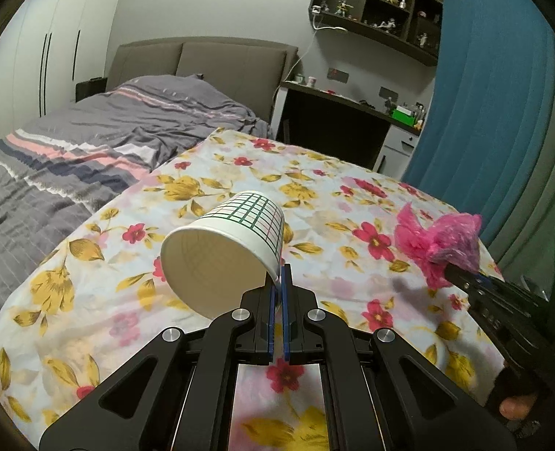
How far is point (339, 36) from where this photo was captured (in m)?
1.244

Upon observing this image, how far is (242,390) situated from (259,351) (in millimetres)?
97

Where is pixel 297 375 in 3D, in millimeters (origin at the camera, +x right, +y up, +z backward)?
(15, -116, -143)

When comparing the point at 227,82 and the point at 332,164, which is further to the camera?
the point at 227,82

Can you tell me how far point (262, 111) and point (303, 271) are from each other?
1.433m

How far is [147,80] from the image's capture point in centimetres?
115.6

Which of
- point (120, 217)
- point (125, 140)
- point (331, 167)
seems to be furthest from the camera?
point (125, 140)

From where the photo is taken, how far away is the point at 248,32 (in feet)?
4.269

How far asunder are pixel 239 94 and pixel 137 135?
3.168 feet

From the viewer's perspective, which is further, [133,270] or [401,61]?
[401,61]

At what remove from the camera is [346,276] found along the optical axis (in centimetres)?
24.1

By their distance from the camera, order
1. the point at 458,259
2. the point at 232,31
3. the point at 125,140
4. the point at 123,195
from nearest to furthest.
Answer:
the point at 458,259
the point at 123,195
the point at 125,140
the point at 232,31

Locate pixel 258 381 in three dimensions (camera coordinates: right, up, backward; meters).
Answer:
(-0.014, -0.115, -0.133)

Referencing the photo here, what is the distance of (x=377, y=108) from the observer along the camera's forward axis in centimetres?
155.1

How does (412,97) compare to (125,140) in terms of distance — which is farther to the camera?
(412,97)

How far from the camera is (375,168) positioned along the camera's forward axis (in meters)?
1.327

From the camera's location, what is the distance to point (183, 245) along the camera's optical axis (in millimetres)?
126

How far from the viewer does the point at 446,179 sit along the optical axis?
0.836 meters

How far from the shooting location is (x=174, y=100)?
3.844 ft

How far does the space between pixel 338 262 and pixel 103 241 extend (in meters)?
0.273

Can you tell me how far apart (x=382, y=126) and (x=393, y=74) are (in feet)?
2.253

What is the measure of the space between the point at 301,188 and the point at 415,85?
1.866 meters

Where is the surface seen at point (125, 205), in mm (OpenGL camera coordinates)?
(-200, 25, -243)
